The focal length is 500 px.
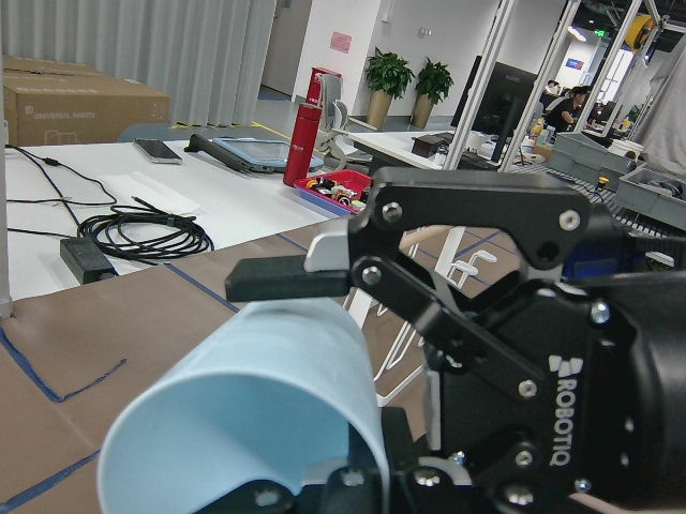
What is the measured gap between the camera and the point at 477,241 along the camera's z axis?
1.167m

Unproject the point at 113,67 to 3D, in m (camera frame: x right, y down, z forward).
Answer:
(-1.669, -1.374, 3.561)

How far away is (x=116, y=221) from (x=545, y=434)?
0.912 meters

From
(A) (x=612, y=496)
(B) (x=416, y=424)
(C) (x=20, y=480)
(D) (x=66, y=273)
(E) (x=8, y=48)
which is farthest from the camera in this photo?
(E) (x=8, y=48)

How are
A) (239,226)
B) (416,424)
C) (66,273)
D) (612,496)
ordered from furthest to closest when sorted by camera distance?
(239,226) → (66,273) → (416,424) → (612,496)

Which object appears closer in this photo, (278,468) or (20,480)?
(278,468)

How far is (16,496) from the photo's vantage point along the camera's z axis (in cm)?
36.7

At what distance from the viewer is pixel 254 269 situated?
0.522 ft

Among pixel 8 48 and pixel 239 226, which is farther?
pixel 8 48

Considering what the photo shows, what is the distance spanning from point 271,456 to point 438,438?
6.5 cm

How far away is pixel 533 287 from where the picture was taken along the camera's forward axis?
151 mm

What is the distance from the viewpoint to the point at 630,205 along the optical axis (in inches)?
70.68

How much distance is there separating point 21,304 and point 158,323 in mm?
145

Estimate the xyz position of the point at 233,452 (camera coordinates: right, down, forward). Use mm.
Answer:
(-40, 70, 179)

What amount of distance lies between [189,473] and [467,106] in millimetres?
1304

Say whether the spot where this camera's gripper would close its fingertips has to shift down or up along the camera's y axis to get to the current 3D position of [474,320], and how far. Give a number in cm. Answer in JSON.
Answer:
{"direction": "up", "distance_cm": 3.8}

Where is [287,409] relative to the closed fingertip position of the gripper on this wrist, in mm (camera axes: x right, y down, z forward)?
(-35, 2, 37)

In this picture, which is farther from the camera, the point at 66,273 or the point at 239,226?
the point at 239,226

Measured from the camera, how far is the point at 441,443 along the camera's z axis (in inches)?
6.31

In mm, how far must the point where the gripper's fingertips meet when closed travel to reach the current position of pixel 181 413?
66

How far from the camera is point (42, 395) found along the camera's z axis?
45.5 cm

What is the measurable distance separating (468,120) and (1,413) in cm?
121.2

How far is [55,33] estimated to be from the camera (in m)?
3.172

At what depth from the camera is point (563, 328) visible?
149 millimetres

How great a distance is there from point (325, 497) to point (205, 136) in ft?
4.996

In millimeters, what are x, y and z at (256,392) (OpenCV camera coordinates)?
(-35, 52, 195)

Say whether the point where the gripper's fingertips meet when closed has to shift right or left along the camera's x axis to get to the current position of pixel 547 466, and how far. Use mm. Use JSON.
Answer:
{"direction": "right", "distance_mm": 52}
